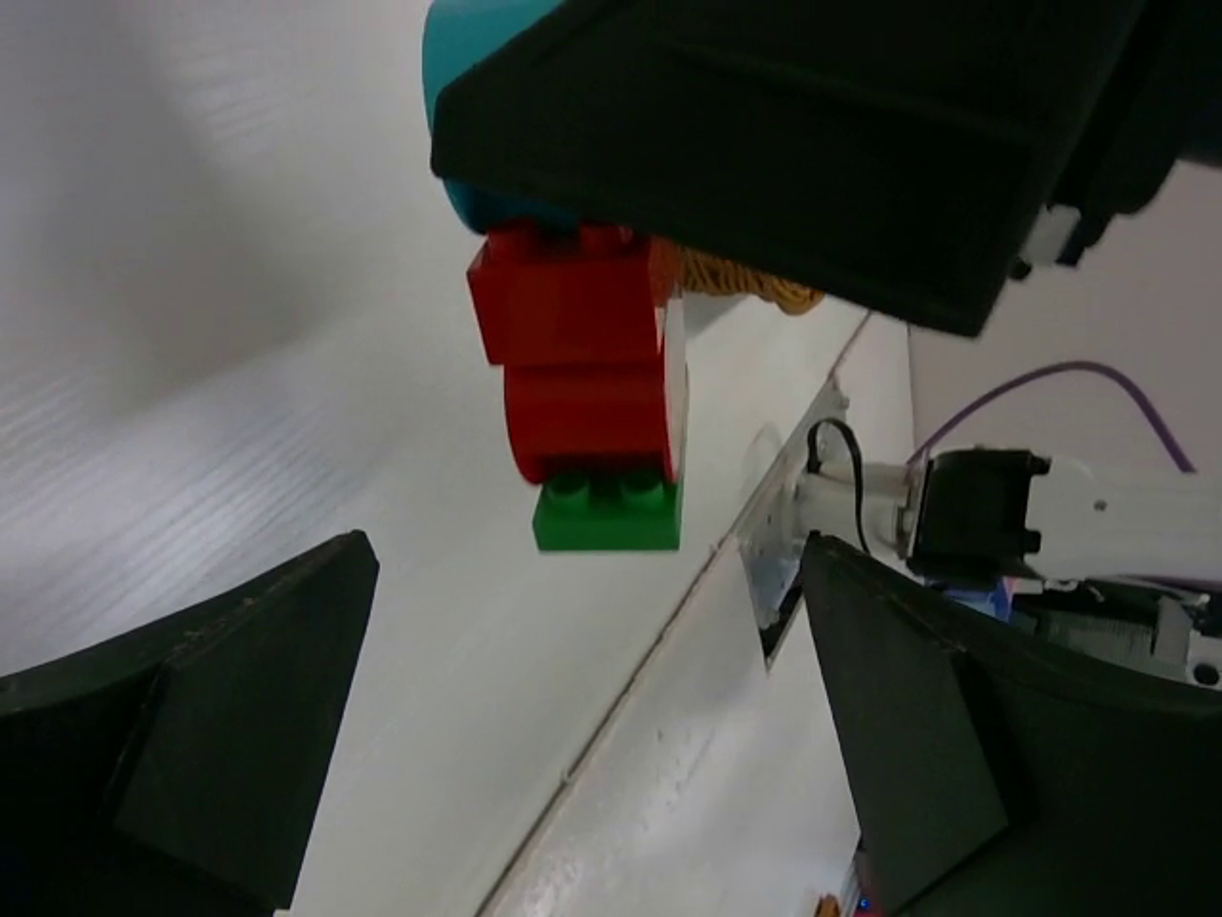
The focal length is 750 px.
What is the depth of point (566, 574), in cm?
33.6
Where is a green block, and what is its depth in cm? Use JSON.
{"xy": [631, 511], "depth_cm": 15.3}
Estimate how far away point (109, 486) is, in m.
0.180
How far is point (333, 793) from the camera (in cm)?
24.3
